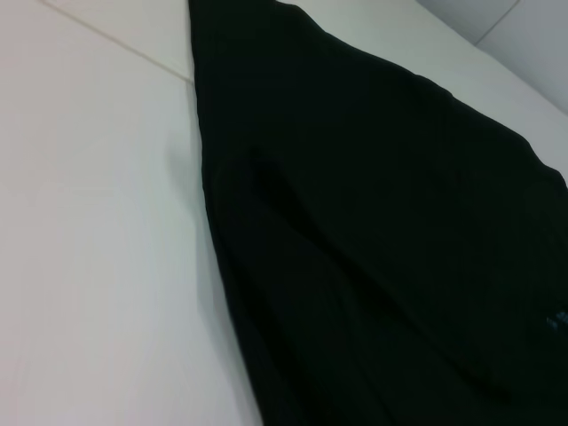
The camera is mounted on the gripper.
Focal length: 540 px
<question>Can you tell how far the spot at pixel (291, 182) is from the camera? A rough figure will do. Spell it out.</question>
<answer>two hundred ninety-three millimetres</answer>
<question>How far is the spot at pixel (222, 69) from me, looking through this camera? A rough figure will do. Spell it out.</question>
<answer>three hundred thirty-five millimetres</answer>
<question>what is distance of the spot at pixel (428, 362) to the camera
A rough figure will do. Spell it out.</question>
<answer>two hundred seventy-one millimetres</answer>
